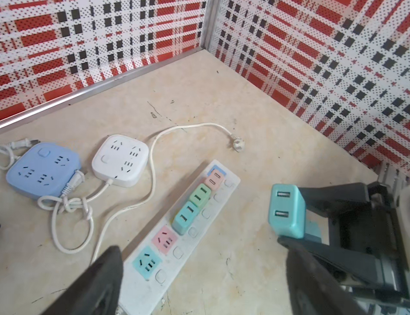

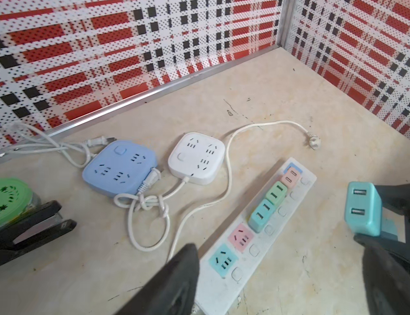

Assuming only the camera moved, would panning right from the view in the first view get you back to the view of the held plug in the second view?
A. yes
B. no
B. no
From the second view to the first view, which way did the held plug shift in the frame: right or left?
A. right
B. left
B. left
